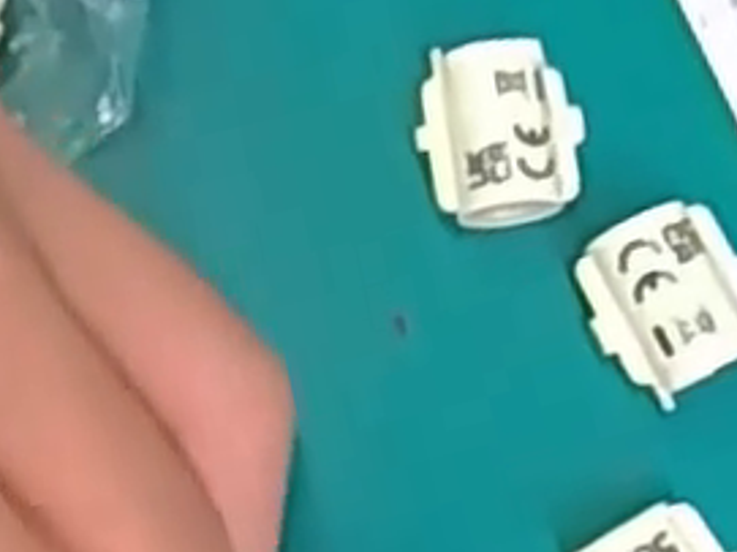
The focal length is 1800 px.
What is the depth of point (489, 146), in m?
0.225
